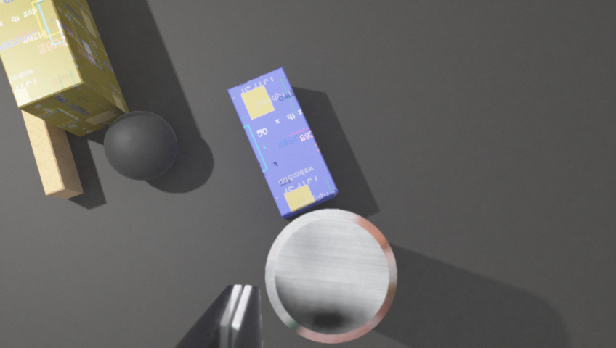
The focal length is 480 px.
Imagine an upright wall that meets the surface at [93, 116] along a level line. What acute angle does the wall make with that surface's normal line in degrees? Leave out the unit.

90

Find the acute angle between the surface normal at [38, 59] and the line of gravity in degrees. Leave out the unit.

0

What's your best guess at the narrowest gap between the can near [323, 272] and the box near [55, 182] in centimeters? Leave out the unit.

14

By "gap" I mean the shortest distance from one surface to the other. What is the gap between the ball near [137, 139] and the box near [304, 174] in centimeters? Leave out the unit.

4

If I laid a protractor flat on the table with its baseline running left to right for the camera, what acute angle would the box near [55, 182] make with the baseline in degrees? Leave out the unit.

70

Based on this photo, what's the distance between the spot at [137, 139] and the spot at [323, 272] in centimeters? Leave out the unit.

16

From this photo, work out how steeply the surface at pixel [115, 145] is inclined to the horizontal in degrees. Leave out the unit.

26

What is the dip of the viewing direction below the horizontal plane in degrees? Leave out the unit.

82

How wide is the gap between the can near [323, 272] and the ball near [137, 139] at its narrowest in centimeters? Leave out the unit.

9

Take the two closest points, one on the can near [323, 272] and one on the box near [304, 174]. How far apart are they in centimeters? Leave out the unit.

1

